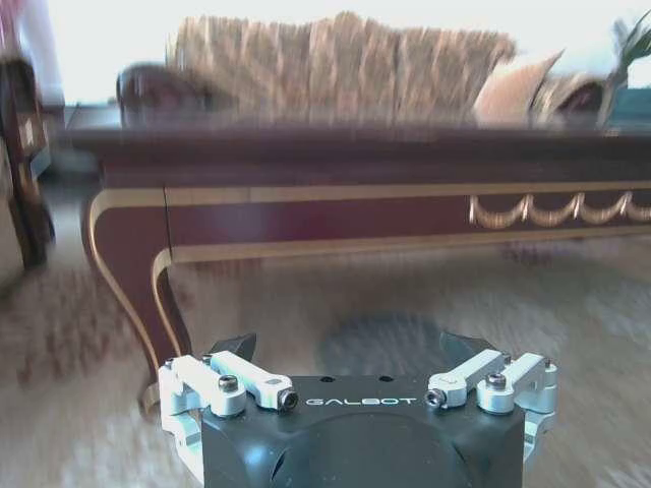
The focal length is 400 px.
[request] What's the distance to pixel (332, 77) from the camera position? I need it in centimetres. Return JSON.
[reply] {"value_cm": 223.2}
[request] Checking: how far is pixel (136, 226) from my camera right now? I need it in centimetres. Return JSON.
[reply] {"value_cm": 57.6}
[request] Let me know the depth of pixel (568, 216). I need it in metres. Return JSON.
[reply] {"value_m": 0.737}
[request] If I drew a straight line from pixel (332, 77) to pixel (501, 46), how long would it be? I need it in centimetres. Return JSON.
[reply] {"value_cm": 105.1}
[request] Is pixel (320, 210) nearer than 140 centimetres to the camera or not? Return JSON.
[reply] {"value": true}
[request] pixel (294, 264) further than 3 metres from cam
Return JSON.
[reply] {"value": false}
